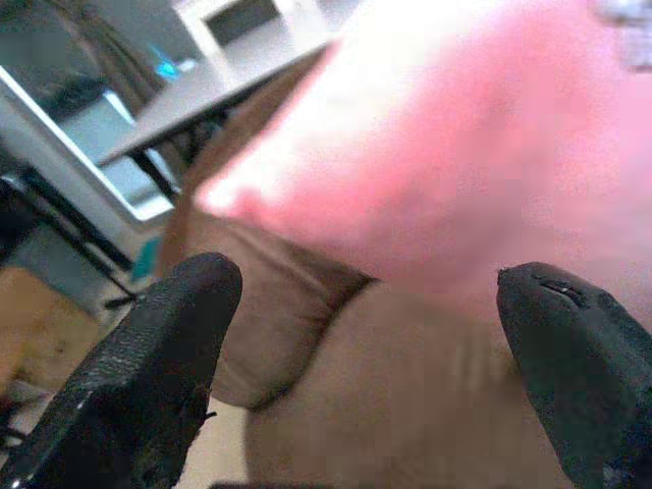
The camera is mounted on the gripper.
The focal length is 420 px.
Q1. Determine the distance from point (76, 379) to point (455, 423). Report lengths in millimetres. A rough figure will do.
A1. That's roughly 495 mm.

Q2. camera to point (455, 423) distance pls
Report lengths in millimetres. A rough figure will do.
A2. Point (455, 423) sits about 478 mm away.

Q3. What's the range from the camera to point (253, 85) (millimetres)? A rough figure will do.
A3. It's roughly 791 mm from the lens.

